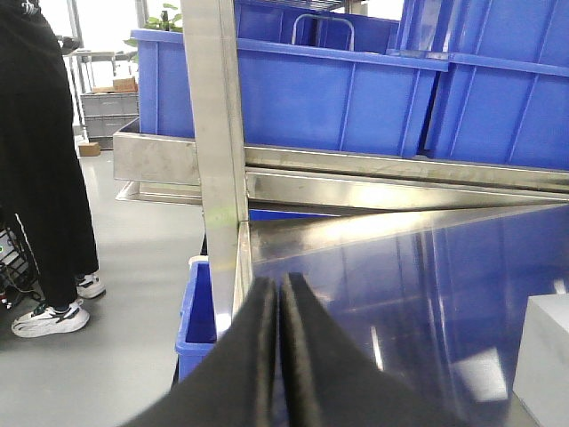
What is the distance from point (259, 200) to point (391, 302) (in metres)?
0.269

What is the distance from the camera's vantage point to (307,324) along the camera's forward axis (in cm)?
9.0

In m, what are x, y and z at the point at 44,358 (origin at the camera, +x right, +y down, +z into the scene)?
(-0.797, 0.568, 1.531)

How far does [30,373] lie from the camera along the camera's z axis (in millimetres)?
1470

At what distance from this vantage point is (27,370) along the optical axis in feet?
4.857

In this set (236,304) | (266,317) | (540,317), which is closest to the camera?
(266,317)

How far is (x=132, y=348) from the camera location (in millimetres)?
1564

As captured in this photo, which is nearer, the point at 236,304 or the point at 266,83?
the point at 236,304

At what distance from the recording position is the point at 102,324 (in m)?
1.702

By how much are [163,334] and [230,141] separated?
1.245m

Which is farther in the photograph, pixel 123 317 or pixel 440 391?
pixel 123 317

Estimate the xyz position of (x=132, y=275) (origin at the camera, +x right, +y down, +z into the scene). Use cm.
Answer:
(-65.7, 37.4, 204.3)

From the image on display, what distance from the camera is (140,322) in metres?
1.706

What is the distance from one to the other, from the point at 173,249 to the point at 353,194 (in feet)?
5.775

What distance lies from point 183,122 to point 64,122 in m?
0.986

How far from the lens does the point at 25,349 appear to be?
1.588 metres

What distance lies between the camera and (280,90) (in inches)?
26.24
